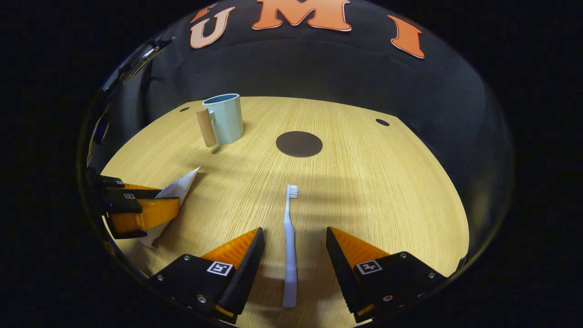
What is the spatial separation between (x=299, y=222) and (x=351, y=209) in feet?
0.237

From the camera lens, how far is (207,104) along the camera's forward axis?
0.645 ft

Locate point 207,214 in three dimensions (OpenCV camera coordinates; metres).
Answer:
(-0.109, 0.068, 0.155)

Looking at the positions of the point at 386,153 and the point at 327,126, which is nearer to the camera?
the point at 386,153

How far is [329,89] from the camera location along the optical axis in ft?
1.549

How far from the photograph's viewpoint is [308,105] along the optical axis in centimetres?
45.7

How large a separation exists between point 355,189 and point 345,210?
0.043 meters

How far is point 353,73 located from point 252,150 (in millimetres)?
480

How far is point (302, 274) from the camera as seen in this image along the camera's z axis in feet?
0.363

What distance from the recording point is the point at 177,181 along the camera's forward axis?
163mm

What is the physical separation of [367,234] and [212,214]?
195 millimetres

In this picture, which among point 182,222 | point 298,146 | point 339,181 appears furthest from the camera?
point 298,146

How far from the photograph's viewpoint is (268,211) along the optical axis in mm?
167

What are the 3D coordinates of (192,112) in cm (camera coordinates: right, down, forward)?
(-38.1, -23.9, 41.9)

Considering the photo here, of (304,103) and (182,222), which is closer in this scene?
(182,222)

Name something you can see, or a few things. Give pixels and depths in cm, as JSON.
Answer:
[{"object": "slim toothbrush", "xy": [288, 246], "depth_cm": 13.3}, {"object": "faceted pale-blue cup", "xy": [225, 117], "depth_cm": 22.4}, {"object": "pale wood-grain desktop", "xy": [387, 196], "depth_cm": 18.8}]

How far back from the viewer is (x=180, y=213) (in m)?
0.149

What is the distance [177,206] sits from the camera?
0.141 metres
